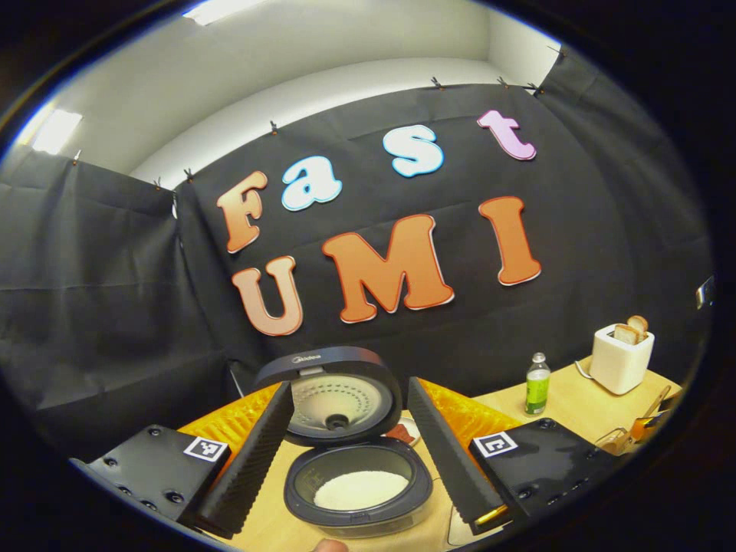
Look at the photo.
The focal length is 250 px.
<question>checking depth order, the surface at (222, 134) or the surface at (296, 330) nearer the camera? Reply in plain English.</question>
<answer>Pretty sure it's the surface at (296, 330).</answer>
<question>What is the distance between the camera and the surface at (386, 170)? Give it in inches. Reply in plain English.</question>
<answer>Close to 30.2 in.</answer>
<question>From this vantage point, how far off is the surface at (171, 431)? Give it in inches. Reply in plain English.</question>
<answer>2.2 in or so.</answer>
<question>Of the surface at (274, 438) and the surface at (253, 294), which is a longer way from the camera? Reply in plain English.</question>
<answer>The surface at (253, 294).</answer>
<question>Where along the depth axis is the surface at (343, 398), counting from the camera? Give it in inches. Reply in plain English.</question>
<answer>It's roughly 13.2 in from the lens.</answer>
